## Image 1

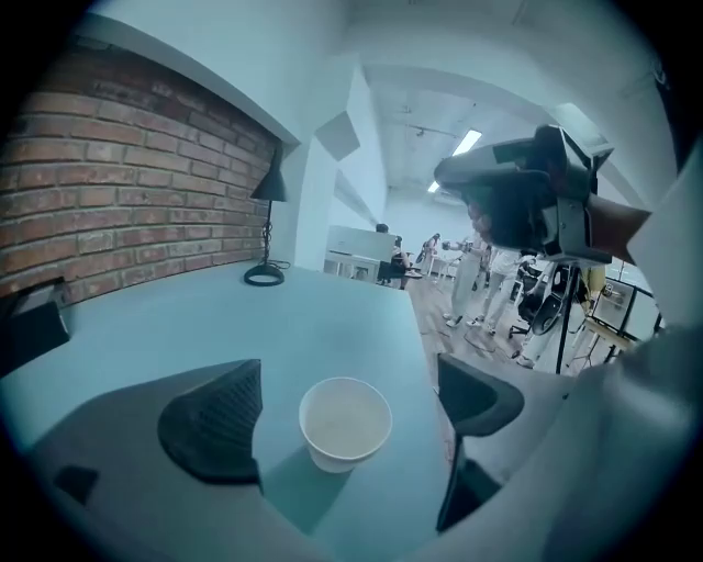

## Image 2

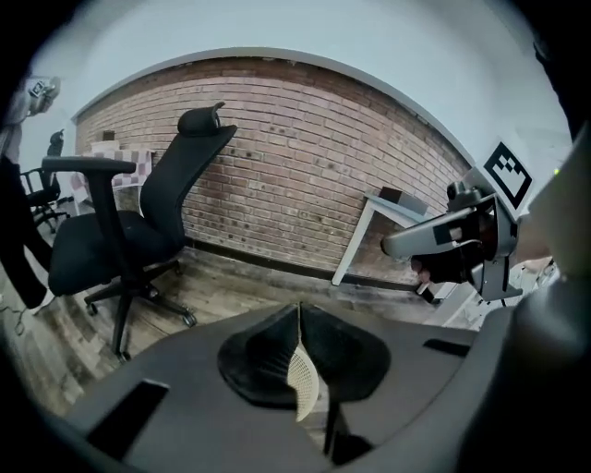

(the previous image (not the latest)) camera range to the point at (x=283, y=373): 21.3 centimetres.
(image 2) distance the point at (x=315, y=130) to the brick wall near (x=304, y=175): 28.3 centimetres.
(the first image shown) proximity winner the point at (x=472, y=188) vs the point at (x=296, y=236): The point at (x=472, y=188).
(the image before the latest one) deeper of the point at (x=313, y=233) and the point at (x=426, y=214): The point at (x=426, y=214).
